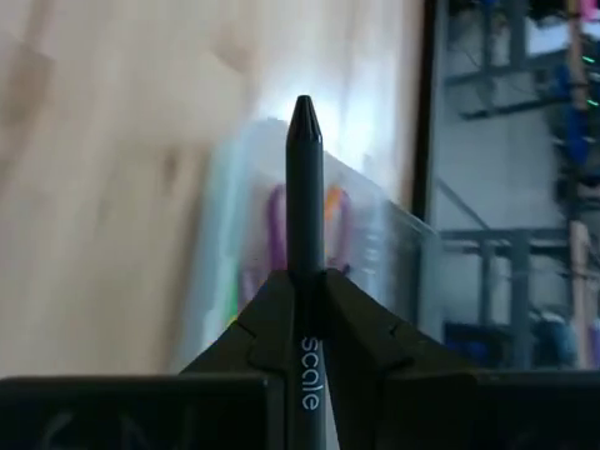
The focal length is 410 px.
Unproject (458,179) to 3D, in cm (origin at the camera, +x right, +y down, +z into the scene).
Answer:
(115.1, -33.4, 304.7)

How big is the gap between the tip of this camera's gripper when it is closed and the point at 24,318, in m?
0.106

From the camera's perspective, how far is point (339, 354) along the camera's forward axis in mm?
83

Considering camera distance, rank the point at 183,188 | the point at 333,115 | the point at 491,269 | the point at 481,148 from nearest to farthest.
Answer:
the point at 183,188
the point at 333,115
the point at 491,269
the point at 481,148

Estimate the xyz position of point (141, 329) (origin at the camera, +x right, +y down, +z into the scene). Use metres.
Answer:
(-0.069, 0.046, 0.175)

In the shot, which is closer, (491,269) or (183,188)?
(183,188)

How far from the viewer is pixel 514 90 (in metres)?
3.143

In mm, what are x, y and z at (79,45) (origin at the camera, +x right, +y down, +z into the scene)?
(-88, -72, 157)

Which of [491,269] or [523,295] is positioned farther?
[491,269]

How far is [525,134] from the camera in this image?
409.4 centimetres

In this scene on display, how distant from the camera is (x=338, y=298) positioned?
0.088 metres

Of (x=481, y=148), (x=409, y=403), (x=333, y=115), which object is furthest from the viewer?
(x=481, y=148)

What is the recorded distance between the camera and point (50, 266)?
145mm

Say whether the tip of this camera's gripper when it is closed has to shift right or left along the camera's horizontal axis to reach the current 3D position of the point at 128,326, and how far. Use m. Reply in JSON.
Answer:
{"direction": "left", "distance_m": 0.077}

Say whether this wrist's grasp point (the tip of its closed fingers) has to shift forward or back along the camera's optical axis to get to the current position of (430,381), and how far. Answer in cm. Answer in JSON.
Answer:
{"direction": "back", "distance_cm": 5.9}

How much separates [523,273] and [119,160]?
107.02 inches

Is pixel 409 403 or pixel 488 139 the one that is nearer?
pixel 409 403

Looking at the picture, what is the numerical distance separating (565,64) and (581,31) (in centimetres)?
19.1

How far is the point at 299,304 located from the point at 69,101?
4.99 inches

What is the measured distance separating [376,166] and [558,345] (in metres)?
2.499

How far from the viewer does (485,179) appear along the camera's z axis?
360.6 centimetres

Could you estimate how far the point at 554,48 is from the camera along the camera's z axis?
2755 millimetres

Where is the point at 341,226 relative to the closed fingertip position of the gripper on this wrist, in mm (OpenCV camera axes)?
(24, -17, 168)

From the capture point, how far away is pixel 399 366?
63 millimetres

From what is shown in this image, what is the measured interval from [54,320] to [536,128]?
4.579 metres

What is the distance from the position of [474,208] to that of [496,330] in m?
1.324

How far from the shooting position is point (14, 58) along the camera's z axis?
0.138 metres
